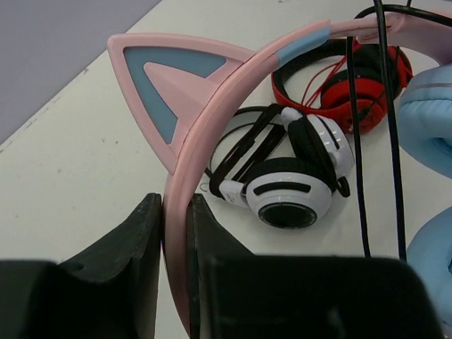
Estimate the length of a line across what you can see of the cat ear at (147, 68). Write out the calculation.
Actual size ≈ 4.1 cm
Endpoints: (107, 41), (203, 106)
Size in pixels = √((203 − 107)² + (106 − 41)²) = 116 px
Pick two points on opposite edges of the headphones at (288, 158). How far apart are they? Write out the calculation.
Actual size ≈ 13.6 cm
Endpoints: (259, 218), (311, 115)
Size in pixels = √((311 − 259)² + (218 − 115)²) = 115 px
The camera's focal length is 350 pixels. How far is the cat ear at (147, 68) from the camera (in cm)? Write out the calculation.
Depth = focal length × actual size ÷ size in pixels = 350 × 4.1 ÷ 116 = 12.4 cm
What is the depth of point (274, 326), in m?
0.031
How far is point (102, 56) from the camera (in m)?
0.721
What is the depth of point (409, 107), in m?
0.160
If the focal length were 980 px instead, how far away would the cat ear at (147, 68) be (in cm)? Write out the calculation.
Depth = focal length × actual size ÷ size in pixels = 980 × 4.1 ÷ 116 = 34.6 cm
